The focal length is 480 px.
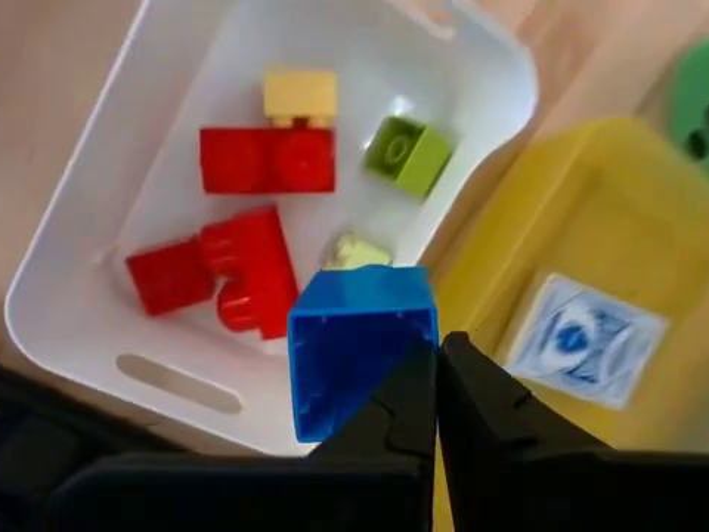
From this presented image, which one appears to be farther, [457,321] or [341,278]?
[457,321]

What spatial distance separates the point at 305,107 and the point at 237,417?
0.488 ft

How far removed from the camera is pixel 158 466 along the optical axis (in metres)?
0.036

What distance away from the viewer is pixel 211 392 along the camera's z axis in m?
0.252

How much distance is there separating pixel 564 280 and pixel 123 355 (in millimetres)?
239

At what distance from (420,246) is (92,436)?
0.194 metres

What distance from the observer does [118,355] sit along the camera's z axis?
23.6 centimetres

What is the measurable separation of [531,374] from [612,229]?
0.103m

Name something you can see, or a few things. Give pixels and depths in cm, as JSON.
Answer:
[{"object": "green block", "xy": [408, 155], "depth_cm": 22.9}, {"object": "blue block", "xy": [361, 355], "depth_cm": 10.9}, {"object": "small white tub", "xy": [84, 222], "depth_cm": 21.6}, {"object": "yellow block", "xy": [300, 96], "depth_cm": 21.4}]

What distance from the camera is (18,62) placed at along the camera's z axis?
9.11 inches

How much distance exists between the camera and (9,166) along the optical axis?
0.796ft

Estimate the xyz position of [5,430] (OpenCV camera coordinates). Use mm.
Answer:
(-173, 82, 245)

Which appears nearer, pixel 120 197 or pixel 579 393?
pixel 120 197

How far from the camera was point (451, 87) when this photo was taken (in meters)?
0.246

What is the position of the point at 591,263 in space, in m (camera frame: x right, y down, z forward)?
(0.148, -0.001, 0.290)

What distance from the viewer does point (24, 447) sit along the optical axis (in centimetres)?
22.7

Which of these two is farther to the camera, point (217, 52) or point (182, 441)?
point (182, 441)

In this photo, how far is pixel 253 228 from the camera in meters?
0.229
